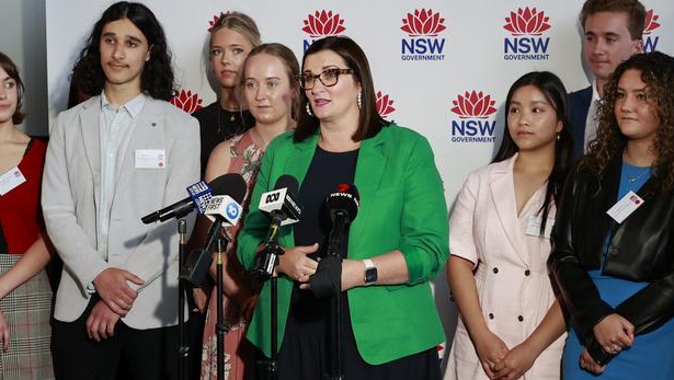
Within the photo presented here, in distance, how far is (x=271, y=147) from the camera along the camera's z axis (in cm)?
308

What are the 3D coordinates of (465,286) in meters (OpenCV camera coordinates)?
(0.52, 0.39, 3.57)

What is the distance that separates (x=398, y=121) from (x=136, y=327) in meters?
1.66

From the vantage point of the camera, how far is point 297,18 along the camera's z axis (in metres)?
4.44

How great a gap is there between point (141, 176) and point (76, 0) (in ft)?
5.04

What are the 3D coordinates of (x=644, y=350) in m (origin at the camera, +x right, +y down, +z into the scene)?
(1.05, 0.55, 3.01)

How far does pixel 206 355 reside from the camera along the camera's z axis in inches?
138

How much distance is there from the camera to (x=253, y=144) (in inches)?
144

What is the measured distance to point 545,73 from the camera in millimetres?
3650

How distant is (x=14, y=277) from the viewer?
3.64m

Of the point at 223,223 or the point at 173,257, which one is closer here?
the point at 223,223

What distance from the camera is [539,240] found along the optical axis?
3493mm

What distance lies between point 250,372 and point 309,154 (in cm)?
98

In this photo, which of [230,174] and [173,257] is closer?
[230,174]

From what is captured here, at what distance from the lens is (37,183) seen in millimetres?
3756

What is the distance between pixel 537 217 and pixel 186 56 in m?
2.04

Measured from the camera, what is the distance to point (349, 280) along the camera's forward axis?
263cm

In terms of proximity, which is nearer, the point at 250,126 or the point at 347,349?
the point at 347,349

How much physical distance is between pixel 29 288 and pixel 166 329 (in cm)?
68

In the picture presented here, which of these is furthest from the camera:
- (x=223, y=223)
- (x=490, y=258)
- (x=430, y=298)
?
(x=490, y=258)

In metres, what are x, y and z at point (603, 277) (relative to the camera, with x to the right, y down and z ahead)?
(0.94, 0.31, 3.12)

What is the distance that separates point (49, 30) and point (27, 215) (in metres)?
1.30

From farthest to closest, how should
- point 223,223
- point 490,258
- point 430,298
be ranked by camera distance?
1. point 490,258
2. point 430,298
3. point 223,223
